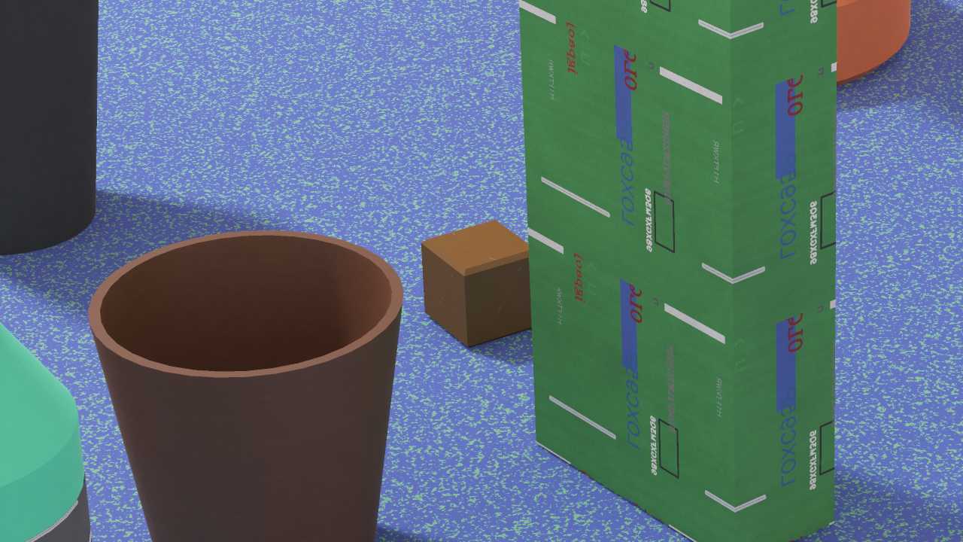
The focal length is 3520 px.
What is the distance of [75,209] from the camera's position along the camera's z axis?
1100mm

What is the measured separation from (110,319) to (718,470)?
0.529 ft

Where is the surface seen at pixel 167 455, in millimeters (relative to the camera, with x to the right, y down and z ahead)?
(-79, 46, 880)

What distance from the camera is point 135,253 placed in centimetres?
109.3

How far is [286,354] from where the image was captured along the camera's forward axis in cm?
93.6

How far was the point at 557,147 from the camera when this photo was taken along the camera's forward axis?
0.922 metres

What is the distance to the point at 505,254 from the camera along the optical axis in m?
1.024

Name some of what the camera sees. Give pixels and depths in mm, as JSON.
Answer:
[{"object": "block", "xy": [478, 282], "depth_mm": 1019}]

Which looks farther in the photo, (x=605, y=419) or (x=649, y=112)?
(x=605, y=419)

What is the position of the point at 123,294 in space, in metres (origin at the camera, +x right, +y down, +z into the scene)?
(-0.093, 0.006, 0.910)

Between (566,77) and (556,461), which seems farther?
(556,461)

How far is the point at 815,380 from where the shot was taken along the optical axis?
2.978 ft

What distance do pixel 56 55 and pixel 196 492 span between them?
0.747 feet

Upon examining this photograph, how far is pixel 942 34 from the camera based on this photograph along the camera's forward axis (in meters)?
1.217

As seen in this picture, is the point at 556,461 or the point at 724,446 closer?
the point at 724,446

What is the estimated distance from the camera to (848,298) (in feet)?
3.433

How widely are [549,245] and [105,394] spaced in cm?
15.2

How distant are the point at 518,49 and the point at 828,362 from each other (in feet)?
1.105
